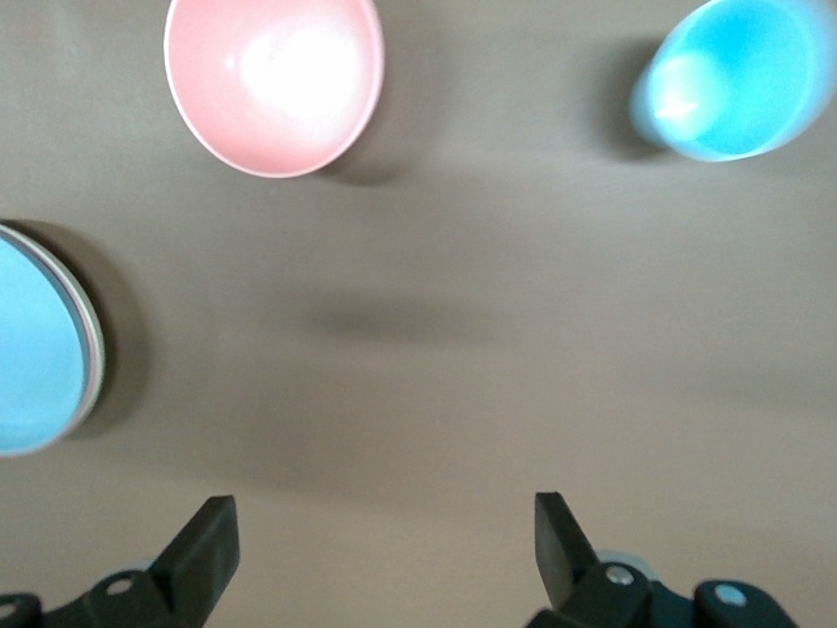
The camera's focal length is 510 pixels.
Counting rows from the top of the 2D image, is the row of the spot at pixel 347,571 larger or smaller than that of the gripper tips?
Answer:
Larger
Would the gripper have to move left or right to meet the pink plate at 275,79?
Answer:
Left
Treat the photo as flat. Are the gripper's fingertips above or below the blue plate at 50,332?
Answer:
Below
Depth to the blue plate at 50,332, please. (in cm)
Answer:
41.5 cm
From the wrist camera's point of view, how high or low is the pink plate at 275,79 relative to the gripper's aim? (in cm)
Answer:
Up: 19.9 cm
